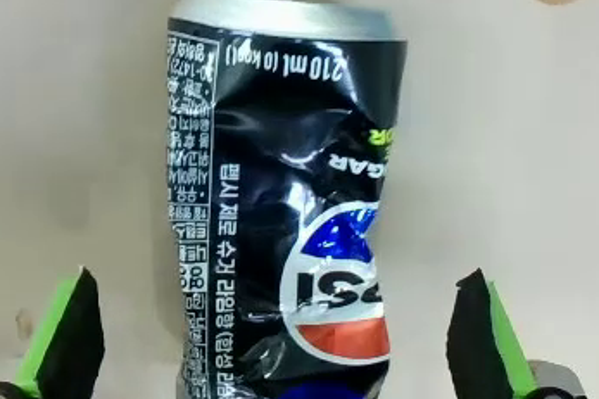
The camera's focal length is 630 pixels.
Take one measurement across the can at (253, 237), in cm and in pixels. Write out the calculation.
Actual size ≈ 4.0 cm
Edge pixels: (175, 233), (368, 243)
Apparent size = √((368 - 175)² + (243 - 233)²) = 193 px
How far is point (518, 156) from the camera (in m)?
0.178
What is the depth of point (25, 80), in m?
0.149
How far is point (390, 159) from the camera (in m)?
0.171
